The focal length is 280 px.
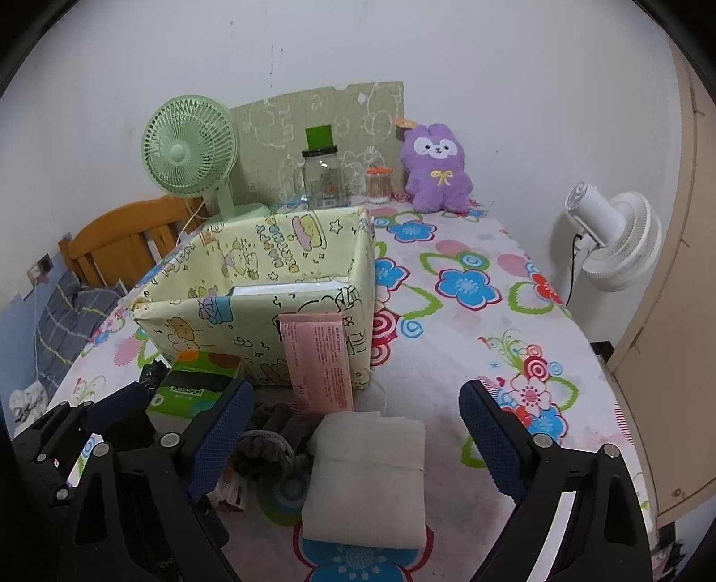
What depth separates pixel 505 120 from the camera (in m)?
0.482

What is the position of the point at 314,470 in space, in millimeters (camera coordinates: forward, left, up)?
(149, 26, -101)

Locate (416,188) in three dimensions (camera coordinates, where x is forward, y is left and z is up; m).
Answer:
(0.502, -0.120, 0.233)

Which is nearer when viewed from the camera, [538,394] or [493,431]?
[493,431]

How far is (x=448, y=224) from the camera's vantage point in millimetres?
460

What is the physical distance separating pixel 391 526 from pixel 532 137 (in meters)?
0.790

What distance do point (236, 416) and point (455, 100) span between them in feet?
2.295

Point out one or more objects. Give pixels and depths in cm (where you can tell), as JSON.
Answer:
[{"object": "white fan", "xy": [617, 242]}, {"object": "yellow cartoon-print fabric box", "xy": [215, 313], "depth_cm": 17.0}, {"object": "pink packet", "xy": [320, 363], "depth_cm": 17.0}]

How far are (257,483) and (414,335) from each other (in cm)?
18.9

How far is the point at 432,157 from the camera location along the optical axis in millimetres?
477

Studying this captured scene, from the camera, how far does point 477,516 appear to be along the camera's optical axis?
0.126 metres

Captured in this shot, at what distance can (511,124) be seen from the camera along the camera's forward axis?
485mm

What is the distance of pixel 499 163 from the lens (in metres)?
0.555

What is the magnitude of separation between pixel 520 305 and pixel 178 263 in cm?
37.7

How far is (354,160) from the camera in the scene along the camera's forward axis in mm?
595

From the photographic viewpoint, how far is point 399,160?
0.588 m

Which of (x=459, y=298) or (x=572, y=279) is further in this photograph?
(x=572, y=279)
